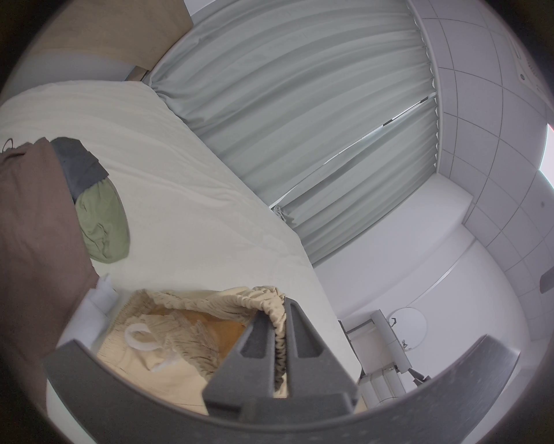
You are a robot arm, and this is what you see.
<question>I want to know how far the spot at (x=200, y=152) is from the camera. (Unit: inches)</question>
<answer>29.9 in</answer>
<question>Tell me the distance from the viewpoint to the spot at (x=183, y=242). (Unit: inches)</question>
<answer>12.9 in</answer>
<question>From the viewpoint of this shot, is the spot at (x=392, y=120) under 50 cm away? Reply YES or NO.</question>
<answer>NO</answer>
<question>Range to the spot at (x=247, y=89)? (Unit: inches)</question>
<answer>29.7 in</answer>
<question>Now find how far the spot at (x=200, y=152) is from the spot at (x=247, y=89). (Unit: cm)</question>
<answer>51.5 cm</answer>
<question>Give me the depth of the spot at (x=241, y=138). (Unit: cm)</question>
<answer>98.4 cm</answer>
